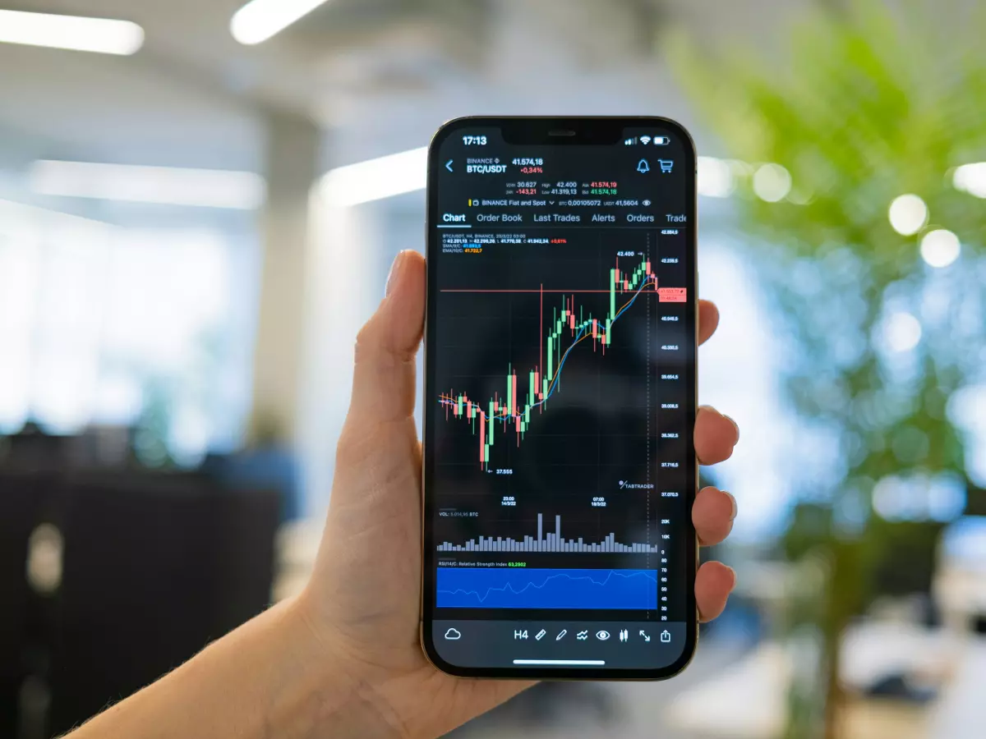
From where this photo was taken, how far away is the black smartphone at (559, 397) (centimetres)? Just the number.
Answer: 34.6
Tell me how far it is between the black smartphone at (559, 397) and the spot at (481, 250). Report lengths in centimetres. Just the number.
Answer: 4.9
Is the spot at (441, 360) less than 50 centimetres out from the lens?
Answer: Yes.
